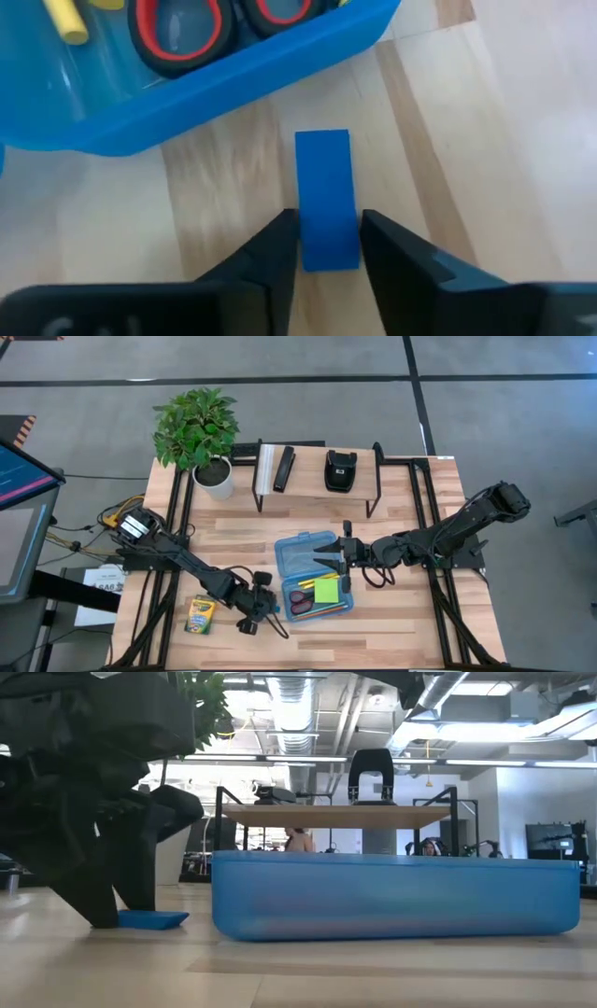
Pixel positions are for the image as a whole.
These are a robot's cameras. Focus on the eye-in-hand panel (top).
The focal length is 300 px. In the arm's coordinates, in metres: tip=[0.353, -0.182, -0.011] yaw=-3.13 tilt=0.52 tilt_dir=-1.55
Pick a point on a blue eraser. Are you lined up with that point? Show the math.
Blue eraser: at (325, 190)
Going straight down, the gripper lands at: (329, 222)
Gap right in the image: about -0.002 m
Gap up in the image: about 0.011 m
Image right, in the arm's axes = (cos(yaw), sin(yaw)) = (cos(-3.13), sin(-3.13)) = (-1.000, -0.012)
Image up, in the arm's axes = (-sin(yaw), cos(yaw)) = (0.012, -1.000)
Move = gap right * image right + gap up * image up = -0.002 * (-1.000, -0.012) + 0.011 * (0.012, -1.000) = (0.002, -0.011) m
Target = tip + move = (0.353, -0.182) + (0.002, -0.011) = (0.355, -0.193) m
Distance to move = sqrt(0.002^2 + (-0.011)^2) = 0.011 m
Lined up (within 0.02 m)? 0.011 < 0.02, so yes
